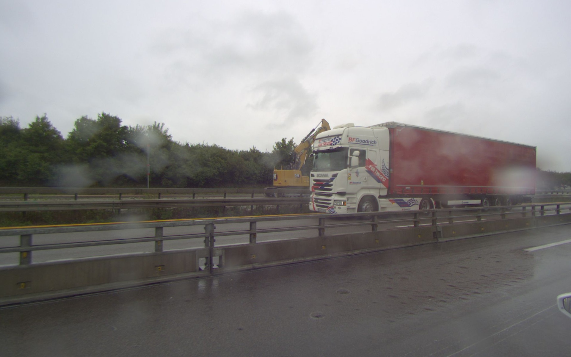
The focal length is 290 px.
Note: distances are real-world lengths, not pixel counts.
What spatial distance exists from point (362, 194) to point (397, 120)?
3.79 m

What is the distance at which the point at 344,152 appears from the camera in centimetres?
1221

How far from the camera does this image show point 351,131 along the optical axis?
12.5 meters

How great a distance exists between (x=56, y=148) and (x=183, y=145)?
13316mm

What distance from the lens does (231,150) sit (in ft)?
139

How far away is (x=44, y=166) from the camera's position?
28.1m

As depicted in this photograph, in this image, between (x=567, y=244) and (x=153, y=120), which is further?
(x=153, y=120)

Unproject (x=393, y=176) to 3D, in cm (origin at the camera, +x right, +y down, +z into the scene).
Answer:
(463, -16, 1276)

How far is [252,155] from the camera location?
139 ft

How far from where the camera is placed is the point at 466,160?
15.6m

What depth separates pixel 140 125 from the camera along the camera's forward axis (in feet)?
114

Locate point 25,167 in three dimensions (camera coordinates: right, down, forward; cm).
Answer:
(-2513, -126, 2809)

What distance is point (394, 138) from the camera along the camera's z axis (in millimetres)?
12845

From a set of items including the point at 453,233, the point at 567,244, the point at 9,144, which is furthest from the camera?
the point at 9,144

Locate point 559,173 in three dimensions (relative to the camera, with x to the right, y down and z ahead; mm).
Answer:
(12027, -305, 12936)

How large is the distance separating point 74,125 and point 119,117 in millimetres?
4358

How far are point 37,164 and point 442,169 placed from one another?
3416cm

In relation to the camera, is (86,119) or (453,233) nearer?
(453,233)

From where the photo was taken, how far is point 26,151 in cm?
2801

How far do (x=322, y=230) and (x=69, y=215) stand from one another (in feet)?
31.2

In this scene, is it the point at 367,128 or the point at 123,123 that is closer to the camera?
the point at 367,128

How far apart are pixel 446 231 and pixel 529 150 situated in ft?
53.6

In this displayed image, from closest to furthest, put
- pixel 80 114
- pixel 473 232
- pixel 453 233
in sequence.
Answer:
pixel 453 233, pixel 473 232, pixel 80 114
